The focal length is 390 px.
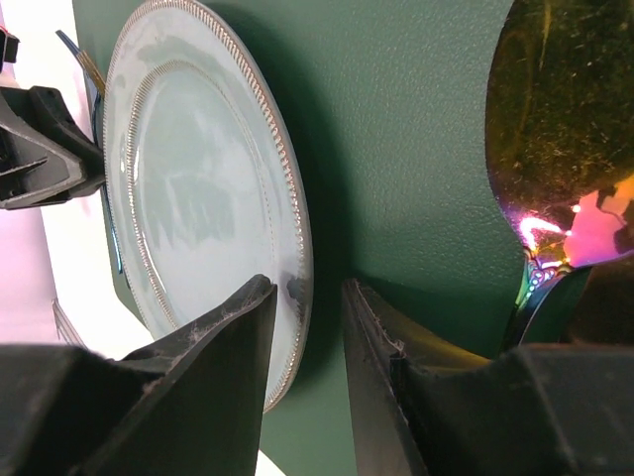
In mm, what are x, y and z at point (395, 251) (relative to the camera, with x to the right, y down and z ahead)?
(28, 6, 135)

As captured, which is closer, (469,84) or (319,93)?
(469,84)

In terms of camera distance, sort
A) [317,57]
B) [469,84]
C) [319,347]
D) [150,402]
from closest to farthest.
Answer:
[150,402] → [469,84] → [317,57] → [319,347]

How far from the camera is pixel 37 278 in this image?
2.367ft

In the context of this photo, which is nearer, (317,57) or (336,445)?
(317,57)

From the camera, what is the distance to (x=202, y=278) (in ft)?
0.766

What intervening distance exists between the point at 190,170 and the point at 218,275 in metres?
0.060

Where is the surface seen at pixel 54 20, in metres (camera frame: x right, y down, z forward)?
(-0.258, -0.213, 0.382)

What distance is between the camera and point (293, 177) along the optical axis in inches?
5.40

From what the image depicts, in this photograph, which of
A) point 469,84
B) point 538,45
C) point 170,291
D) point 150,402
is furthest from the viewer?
point 170,291

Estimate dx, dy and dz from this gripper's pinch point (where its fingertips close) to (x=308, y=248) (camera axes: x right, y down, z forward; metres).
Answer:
(0.000, -0.014, -0.008)

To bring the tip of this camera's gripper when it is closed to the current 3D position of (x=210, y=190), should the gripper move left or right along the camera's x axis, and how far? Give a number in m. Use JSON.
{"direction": "left", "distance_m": 0.052}

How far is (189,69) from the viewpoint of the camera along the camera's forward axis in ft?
0.622

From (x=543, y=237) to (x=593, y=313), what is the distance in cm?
2.1

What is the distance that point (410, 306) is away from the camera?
13.5cm

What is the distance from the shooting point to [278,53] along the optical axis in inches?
6.24

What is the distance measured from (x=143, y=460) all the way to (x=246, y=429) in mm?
52

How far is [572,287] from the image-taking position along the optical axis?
95 mm

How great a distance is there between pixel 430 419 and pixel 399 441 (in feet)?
0.047

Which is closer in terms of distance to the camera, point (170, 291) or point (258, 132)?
point (258, 132)

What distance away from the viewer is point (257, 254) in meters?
0.182

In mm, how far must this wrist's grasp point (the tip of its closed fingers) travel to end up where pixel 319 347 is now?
43

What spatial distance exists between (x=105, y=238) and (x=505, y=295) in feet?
1.308

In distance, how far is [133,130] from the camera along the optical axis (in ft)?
0.835

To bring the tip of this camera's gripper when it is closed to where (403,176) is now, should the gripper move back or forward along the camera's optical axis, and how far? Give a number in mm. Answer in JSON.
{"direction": "back", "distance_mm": 22}

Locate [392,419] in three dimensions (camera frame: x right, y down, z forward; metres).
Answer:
(0.012, 0.029, 0.060)

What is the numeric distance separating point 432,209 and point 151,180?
203 millimetres
